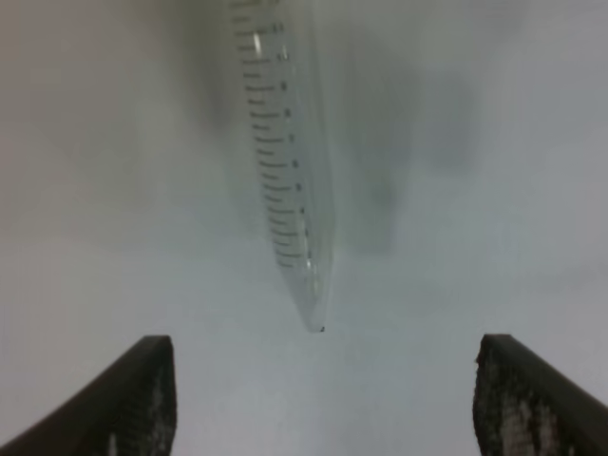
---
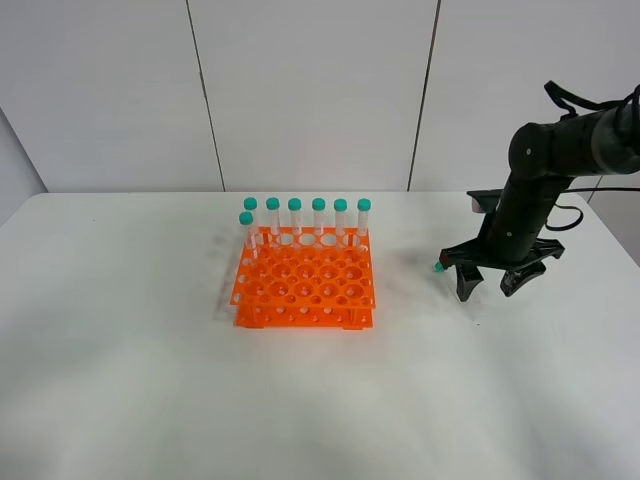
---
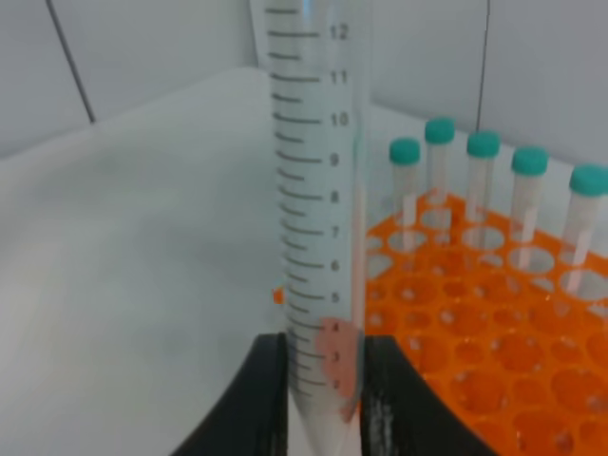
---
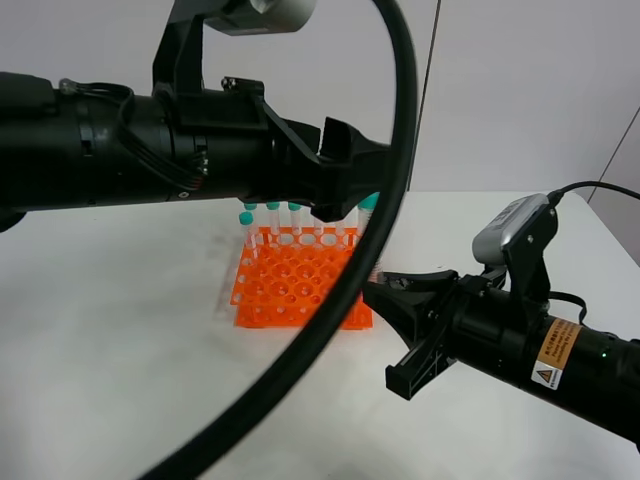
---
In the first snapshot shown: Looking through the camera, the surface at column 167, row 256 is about 6.9 in away.
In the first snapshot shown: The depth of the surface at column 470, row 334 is 7.2 in.
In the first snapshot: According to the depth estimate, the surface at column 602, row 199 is 6.5 in from the camera.
